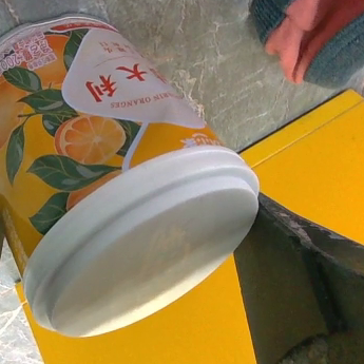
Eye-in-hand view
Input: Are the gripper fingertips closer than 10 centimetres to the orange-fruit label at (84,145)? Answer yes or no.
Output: yes
